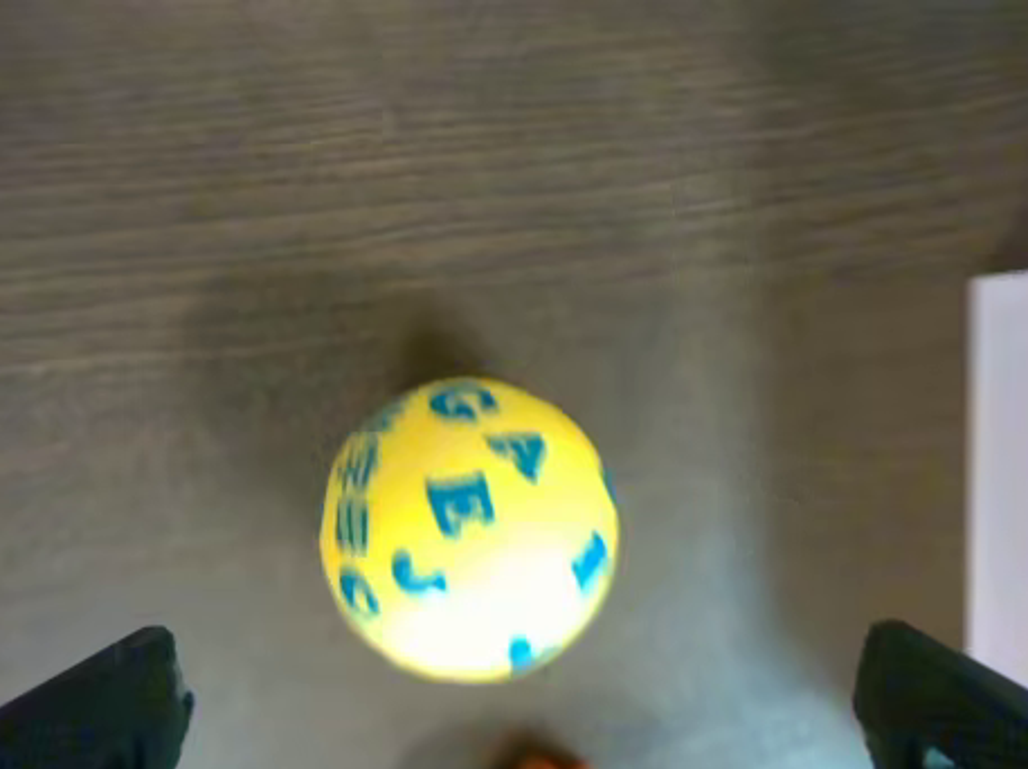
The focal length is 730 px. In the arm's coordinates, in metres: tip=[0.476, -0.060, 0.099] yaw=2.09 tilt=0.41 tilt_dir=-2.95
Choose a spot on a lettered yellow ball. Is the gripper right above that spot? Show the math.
Lettered yellow ball: pixel (469, 518)
Spot straight below the gripper: (492, 569)
Offset right in the image ≈ -0.005 m
Offset up in the image ≈ 0.010 m
Image right, in the arm's axes = (cos(yaw), sin(yaw)) = (cos(2.09), sin(2.09)) = (-0.496, 0.868)
Image up, in the arm's axes = (-sin(yaw), cos(yaw)) = (-0.868, -0.496)
Move = offset right × image right + offset up × image up = -0.005 × (-0.496, 0.868) + 0.010 × (-0.868, -0.496) = (-0.006, -0.009) m
Goal = tip + move = (0.476, -0.060) + (-0.006, -0.009) = (0.470, -0.069) m
Distance to move = √((-0.006)² + (-0.009)²) = 0.011 m
Lined up (within 0.02 m)? 0.011 < 0.02, so yes
